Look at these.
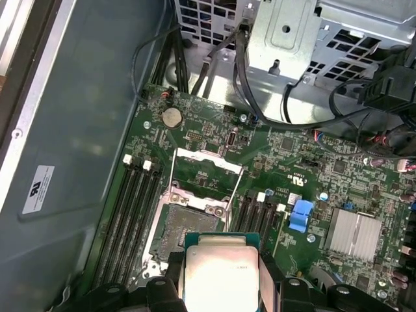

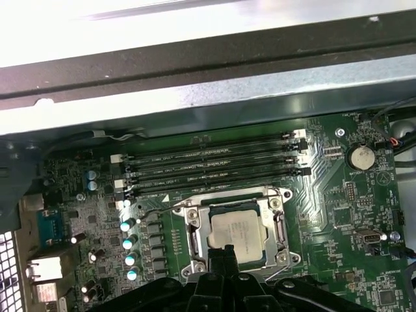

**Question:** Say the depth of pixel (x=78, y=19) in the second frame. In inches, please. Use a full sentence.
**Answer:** Pixel (x=78, y=19) in the second frame lies at roughly 9.6 inches from the camera.

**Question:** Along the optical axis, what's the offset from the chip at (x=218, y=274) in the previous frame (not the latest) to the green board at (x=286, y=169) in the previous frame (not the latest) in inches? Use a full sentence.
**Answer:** The camera's distance to the green board at (x=286, y=169) in the previous frame (not the latest) is greater than its distance to the chip at (x=218, y=274) in the previous frame (not the latest) by 4.7 inches.

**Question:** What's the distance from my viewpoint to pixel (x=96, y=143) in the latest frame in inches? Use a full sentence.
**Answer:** Pixel (x=96, y=143) in the latest frame is at a depth of 8.4 inches.

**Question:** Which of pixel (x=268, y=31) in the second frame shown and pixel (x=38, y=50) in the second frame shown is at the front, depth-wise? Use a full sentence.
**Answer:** Comparing pixel (x=268, y=31) in the second frame shown with pixel (x=38, y=50) in the second frame shown, the nearer to the camera is pixel (x=268, y=31) in the second frame shown.

